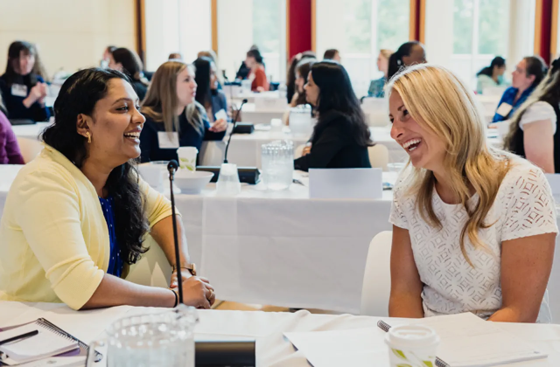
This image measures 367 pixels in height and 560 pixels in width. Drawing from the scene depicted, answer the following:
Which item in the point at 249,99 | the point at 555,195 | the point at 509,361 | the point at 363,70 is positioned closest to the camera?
the point at 509,361

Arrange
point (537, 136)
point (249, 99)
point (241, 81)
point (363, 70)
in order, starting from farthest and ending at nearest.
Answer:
point (363, 70)
point (241, 81)
point (249, 99)
point (537, 136)

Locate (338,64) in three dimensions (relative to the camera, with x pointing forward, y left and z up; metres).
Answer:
(3.38, -0.31, 0.63)

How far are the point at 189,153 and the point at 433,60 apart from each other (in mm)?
8854

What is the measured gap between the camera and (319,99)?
10.9 ft

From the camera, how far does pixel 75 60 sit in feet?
33.2

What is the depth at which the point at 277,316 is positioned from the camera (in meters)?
1.36

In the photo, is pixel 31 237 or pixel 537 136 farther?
pixel 537 136

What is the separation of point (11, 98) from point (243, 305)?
139 inches

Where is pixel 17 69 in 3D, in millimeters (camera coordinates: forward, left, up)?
(5895, 2431, 1056)

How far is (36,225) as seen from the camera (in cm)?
144

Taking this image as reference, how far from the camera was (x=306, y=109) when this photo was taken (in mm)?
4586

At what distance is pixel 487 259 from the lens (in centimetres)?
150

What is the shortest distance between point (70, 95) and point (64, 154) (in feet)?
0.50

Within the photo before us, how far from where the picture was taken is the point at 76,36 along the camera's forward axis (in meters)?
10.1

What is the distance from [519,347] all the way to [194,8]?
37.5 ft

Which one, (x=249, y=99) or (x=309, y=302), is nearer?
(x=309, y=302)

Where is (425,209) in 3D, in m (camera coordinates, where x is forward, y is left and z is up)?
(1.60, -0.36, -0.07)

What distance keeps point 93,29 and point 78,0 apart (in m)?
0.49

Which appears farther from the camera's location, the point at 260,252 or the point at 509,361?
the point at 260,252

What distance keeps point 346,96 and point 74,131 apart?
6.19ft

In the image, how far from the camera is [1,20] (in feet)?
30.2

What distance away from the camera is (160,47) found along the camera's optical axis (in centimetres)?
1179
